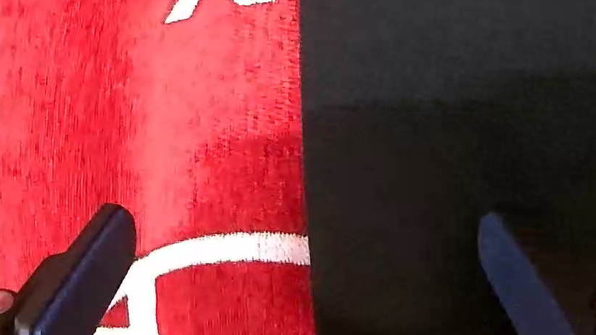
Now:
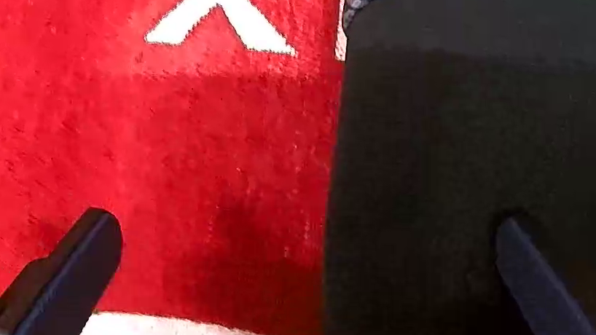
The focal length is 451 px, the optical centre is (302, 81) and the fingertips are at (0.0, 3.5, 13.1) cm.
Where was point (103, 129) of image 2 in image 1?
[138, 95]
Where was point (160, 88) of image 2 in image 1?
[178, 53]
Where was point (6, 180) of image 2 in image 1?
[64, 152]
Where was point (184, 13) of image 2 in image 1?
out of view
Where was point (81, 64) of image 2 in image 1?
[116, 52]
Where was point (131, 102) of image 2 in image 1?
[157, 70]
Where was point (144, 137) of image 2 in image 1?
[170, 93]
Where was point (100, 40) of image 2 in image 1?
[128, 31]
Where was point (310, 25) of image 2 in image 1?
out of view
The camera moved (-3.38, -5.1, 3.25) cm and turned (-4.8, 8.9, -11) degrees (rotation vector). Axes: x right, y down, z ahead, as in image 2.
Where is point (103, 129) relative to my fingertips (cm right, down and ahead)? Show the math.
Match in image 1: (138, 95)
Lens distortion: large, but it mostly cancels out here
Without the rotation = (138, 95) rotated by (4.8, -8.9, 11) degrees = (57, 16)
Shift in y = 16 - 129 = -113 px
Pixels from centre = 16 - 81 = -65 px
Depth = (focal length · move down - pixels from centre · move ahead) / shift = (451 · (-5.1) - (-65) · 3.25) / (-113) = (-2300.1 - (-211.25)) / (-113) = -2088.85 / (-113) = 18.5 cm
Right of the camera ≈ -8.8 cm
Down from the camera ≈ 2.1 cm
From the fingertips = (right, down, depth) - fingertips = (-8.8, 2.1, 18.5) - (0.0, 3.5, 13.1) = (-8.8, -1.4, 5.4) cm
Between the fingers? no
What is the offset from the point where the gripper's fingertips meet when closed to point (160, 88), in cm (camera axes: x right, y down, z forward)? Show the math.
Match in image 1: (178, 53)
Lens distortion: small
Without the rotation = (178, 53) rotated by (4.8, -8.9, 11) degrees = (109, -20)
Shift in y = -20 - 88 = -108 px
Pixels from centre = -20 - 81 = -101 px
Depth = (focal length · move down - pixels from centre · move ahead) / shift = (451 · (-5.1) - (-101) · 3.25) / (-108) = (-2300.1 - (-328.25)) / (-108) = -1971.85 / (-108) = 18.3 cm
Right of the camera ≈ -5.9 cm
Down from the camera ≈ 0.3 cm
From the fingertips = (right, down, depth) - fingertips = (-5.9, 0.3, 18.3) - (0.0, 3.5, 13.1) = (-5.9, -3.2, 5.2) cm
Between the fingers? no
